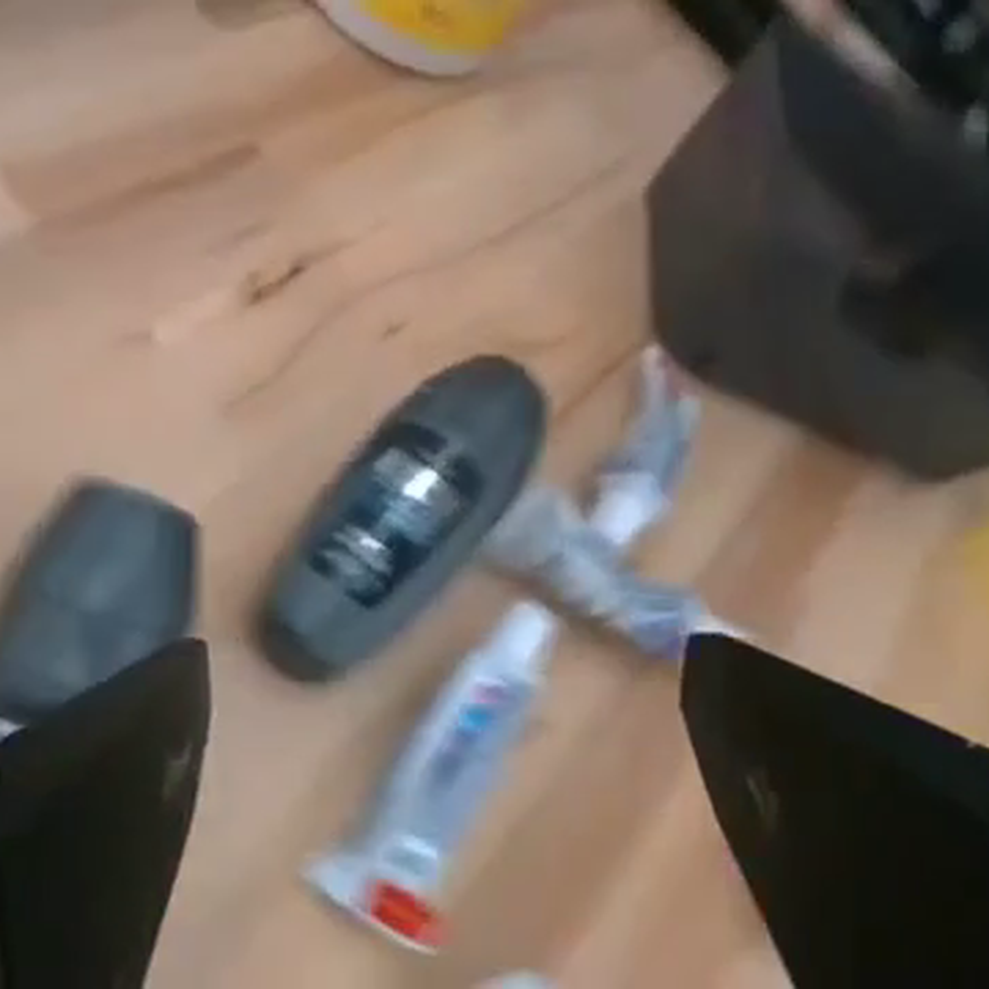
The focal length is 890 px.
L/R offset to the toothpaste tube at x=380, y=874 (inches) = 0.4 left
tool tip to the dark grey shaver bottle at x=399, y=523 along axis (inches) = 4.8
the dark grey shaver bottle at x=399, y=523 sideways correction (inches) = 0.2 left
the toothpaste tube at x=380, y=874 range from camera (inches) = 8.9
